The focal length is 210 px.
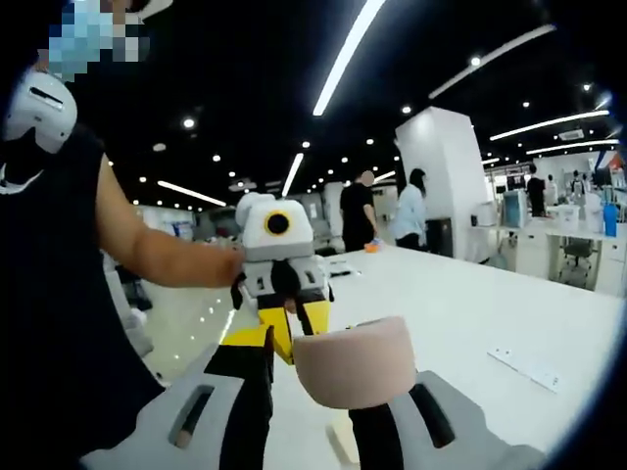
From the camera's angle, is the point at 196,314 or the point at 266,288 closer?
the point at 266,288

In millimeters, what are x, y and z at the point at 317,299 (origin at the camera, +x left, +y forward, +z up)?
(-7, 171, -53)

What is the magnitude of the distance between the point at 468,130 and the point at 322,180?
4107 millimetres

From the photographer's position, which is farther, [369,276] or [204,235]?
[204,235]

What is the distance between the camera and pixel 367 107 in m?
2.744

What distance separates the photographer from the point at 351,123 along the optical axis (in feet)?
10.838

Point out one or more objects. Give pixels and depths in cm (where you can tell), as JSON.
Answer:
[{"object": "pink rounded container", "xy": [355, 374]}, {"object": "white table", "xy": [470, 313], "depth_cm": 53.2}]

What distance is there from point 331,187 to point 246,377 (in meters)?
6.195

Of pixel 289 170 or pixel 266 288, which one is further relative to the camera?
pixel 289 170

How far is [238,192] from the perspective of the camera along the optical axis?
5.397 m

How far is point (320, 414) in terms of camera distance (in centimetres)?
32.1

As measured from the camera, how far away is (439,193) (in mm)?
2613

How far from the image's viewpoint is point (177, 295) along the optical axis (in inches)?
141.23

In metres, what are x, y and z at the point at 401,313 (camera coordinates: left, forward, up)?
(-0.345, 0.696, -0.293)

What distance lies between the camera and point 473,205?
2381 mm

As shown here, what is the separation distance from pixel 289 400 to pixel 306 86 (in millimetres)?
2949

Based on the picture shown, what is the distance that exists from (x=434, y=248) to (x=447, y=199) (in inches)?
28.78

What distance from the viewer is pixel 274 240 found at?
21.6 centimetres
